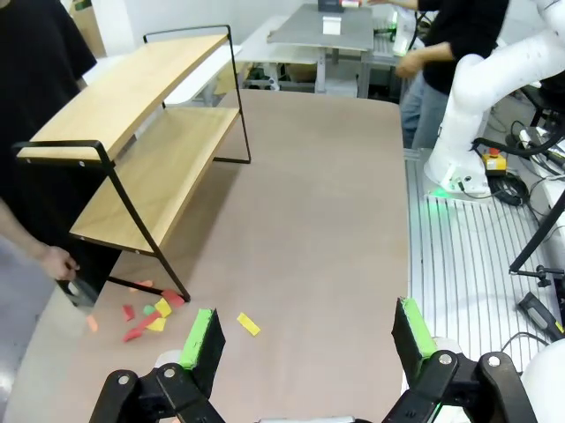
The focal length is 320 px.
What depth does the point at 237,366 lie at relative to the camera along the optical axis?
0.483 m

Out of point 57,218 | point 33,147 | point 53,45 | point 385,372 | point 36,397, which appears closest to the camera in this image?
point 33,147

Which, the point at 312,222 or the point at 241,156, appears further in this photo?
the point at 241,156

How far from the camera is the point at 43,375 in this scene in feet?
3.671

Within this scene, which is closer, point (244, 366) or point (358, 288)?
point (244, 366)

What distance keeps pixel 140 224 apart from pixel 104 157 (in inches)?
4.50

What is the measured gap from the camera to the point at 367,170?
0.783 metres

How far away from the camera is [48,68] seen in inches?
20.14

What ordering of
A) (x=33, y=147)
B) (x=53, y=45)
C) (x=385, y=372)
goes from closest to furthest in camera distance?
(x=33, y=147)
(x=385, y=372)
(x=53, y=45)

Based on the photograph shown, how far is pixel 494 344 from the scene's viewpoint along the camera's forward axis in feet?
1.934

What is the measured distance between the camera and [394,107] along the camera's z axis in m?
0.987

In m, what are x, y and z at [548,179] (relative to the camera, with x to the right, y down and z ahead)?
(0.837, -0.120, 0.771)

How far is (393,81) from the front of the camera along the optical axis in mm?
2296

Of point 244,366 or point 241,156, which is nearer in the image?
point 244,366

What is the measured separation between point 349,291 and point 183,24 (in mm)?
2359

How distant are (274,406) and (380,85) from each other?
255.8 cm

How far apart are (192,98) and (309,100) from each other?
0.431m

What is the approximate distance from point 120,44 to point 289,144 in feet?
5.200

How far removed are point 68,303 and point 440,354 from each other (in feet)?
6.028

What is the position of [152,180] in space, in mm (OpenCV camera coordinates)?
(-244, -67, 548)

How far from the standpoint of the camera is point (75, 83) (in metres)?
0.609

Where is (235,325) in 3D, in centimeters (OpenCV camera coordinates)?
(-8.8, 18.9, 53.2)

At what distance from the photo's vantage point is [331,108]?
0.980 m
